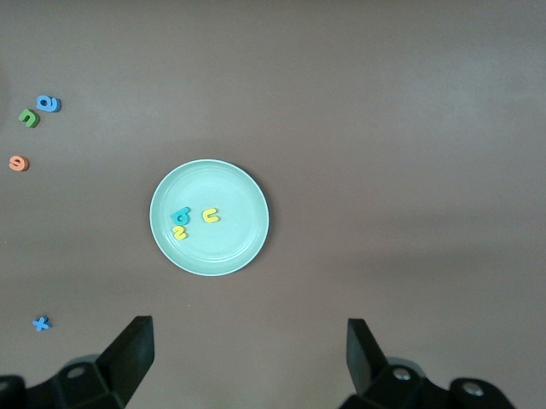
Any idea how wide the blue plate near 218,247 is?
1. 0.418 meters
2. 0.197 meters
2. 0.197 meters
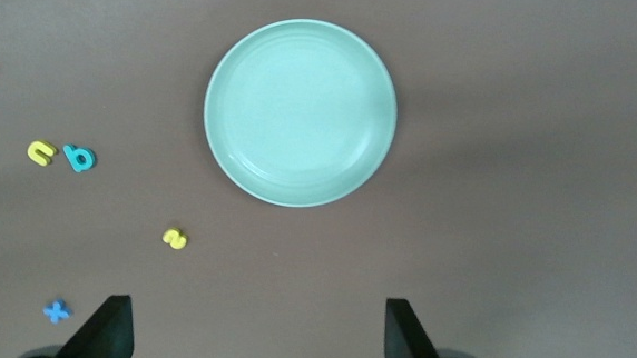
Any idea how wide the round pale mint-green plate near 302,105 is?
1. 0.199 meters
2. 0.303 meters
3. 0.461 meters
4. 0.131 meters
1. 0.199 meters
